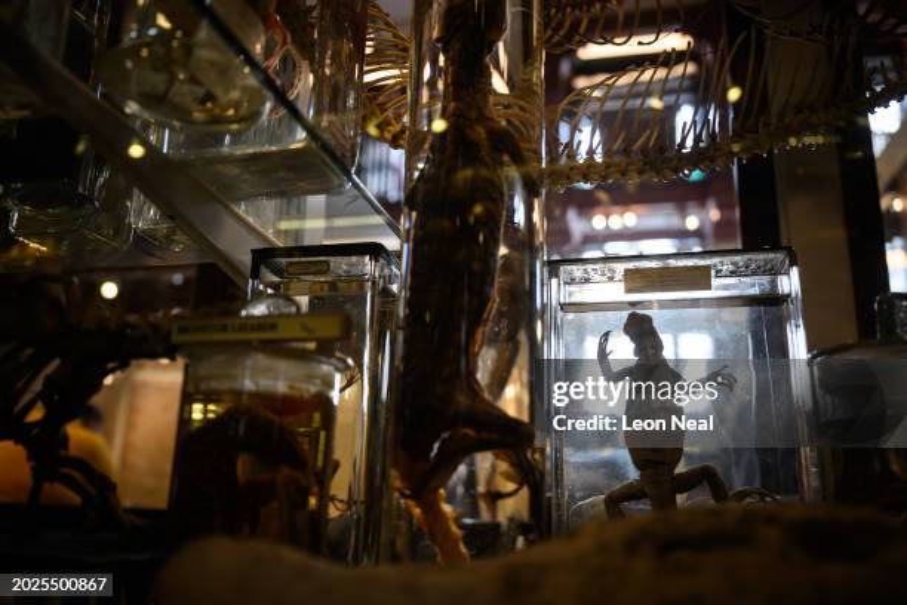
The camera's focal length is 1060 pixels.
how wide would u say the glass display case near (363, 389) is
Measure in inches.
=> 5.8 inches
Quick check: width of the dried lizard specimen near (660, 444), in inches?
=> 4.4 inches
how wide is the jar of preserved animal near (257, 427), more than 2.1 inches? (yes/no)
=> Yes
The glass display case near (363, 389) and the jar of preserved animal near (257, 427): distance, in inches?
=> 9.9 inches
Tell me how far it is between the yellow label near (261, 328) and the dried lizard specimen near (660, 444). Measure in inches.
=> 16.1 inches
I'd like the real length of the glass display case near (363, 389), please. Measure in inches.
=> 12.4 inches
Okay, and how long is the dried lizard specimen near (660, 444), in inches?
=> 7.4 inches
